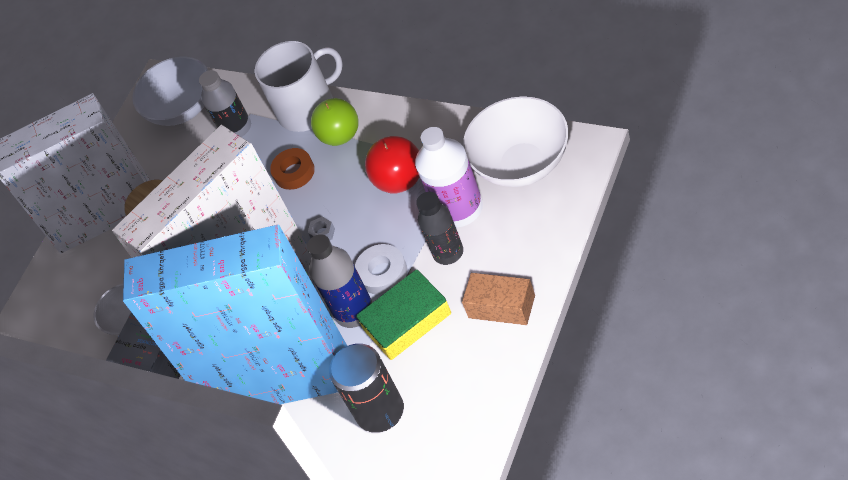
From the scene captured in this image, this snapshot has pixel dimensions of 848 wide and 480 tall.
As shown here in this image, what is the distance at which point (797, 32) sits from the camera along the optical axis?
10.043 feet

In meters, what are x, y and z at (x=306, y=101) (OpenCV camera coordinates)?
(-0.173, -0.203, 2.067)

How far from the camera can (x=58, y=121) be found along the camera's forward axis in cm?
196.4

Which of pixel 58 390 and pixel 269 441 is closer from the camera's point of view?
pixel 269 441

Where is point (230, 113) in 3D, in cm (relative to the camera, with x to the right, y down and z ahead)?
(-28.8, -18.8, 209.5)

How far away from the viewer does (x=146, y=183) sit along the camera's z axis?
6.535 ft

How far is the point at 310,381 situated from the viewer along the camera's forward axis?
181.2 cm

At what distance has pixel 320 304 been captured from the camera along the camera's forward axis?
1.758 metres

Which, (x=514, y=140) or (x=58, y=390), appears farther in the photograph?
(x=514, y=140)

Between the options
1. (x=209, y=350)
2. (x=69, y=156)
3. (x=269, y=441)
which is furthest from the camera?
(x=69, y=156)

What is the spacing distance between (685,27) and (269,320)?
1743 millimetres

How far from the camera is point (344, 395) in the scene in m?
1.720

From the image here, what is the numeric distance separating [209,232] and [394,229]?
1.046 ft

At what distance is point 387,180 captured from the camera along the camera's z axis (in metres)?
1.955

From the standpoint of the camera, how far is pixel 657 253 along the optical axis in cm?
283.0

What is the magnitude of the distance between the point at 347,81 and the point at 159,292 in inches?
68.41

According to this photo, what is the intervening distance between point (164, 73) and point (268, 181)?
52.3 cm
